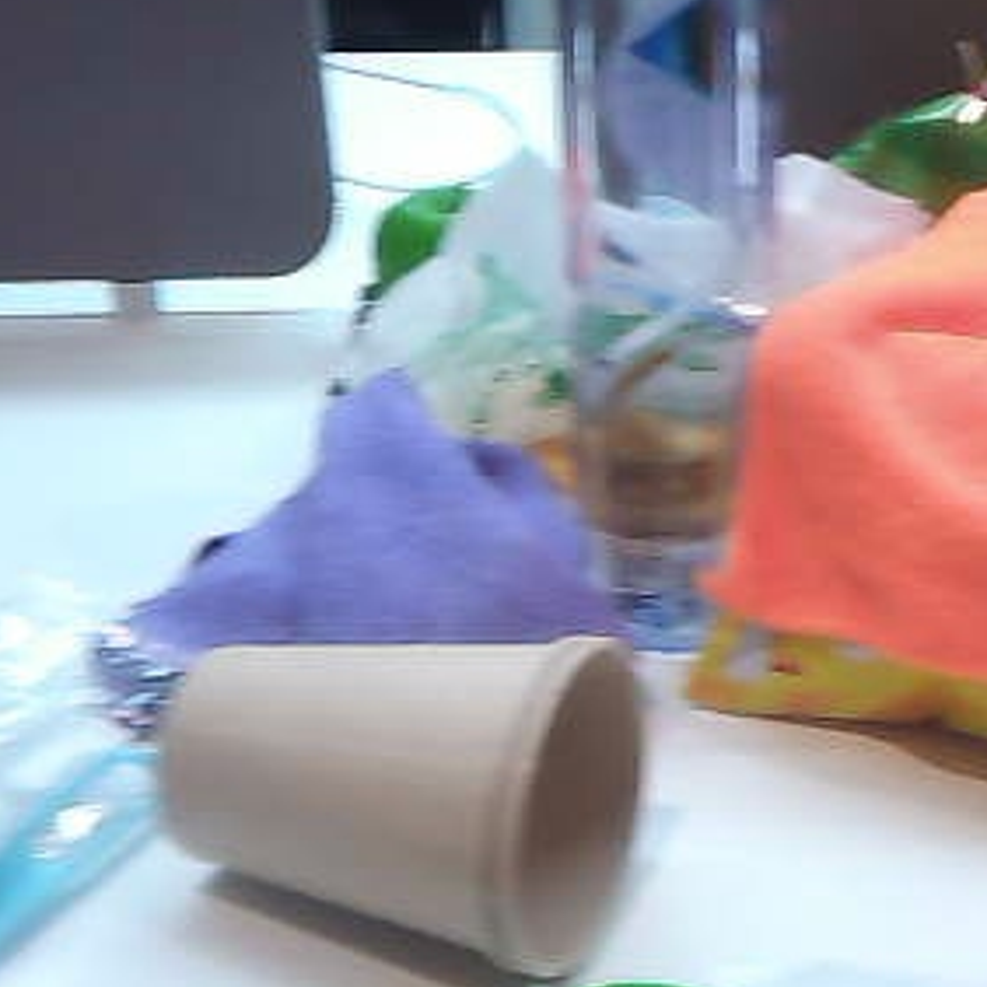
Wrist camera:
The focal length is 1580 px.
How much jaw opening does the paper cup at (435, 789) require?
Approximately 2.3 in.

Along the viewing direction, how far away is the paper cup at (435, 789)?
12.5 in or so.

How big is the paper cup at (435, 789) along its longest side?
4.1 in end to end.

